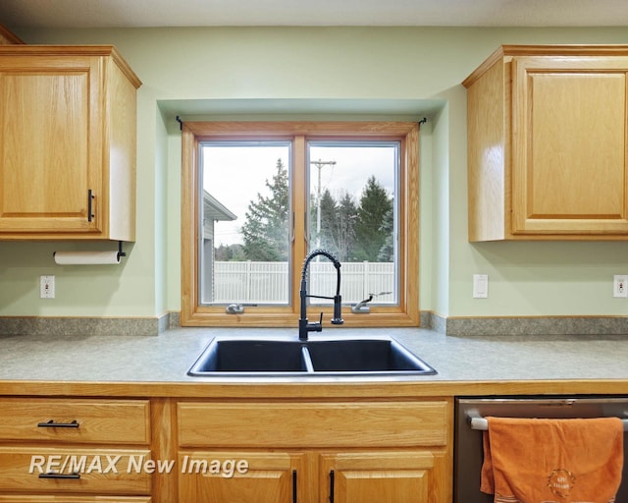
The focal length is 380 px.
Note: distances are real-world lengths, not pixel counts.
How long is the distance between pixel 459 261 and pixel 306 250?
798mm

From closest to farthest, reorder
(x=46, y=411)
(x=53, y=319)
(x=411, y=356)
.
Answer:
1. (x=46, y=411)
2. (x=411, y=356)
3. (x=53, y=319)

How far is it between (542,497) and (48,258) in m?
2.28

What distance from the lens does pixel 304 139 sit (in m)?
2.10

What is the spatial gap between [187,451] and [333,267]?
1.18 meters

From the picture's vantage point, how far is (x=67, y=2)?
5.63ft

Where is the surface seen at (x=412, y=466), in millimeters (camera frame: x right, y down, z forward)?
(327, 712, 1268)

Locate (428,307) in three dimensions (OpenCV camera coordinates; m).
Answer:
(0.63, 0.31, 2.09)

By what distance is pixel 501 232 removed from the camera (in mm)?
1623

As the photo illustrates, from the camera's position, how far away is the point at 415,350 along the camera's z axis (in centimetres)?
163

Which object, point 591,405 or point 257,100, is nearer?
point 591,405

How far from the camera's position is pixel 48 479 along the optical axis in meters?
1.26

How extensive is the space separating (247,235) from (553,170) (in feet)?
4.95

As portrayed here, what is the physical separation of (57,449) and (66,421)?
3.8 inches

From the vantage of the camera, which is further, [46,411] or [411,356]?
[411,356]

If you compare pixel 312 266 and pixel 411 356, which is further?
pixel 312 266

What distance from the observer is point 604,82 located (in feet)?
5.22

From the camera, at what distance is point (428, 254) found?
2.09 meters

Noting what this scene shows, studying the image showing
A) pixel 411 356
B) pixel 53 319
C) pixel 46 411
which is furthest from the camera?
pixel 53 319

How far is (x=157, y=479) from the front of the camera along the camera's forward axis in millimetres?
1271

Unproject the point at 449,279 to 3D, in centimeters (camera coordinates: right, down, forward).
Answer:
(68, 14, 190)

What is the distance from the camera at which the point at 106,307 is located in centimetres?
190

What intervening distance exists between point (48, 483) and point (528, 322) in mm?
2097
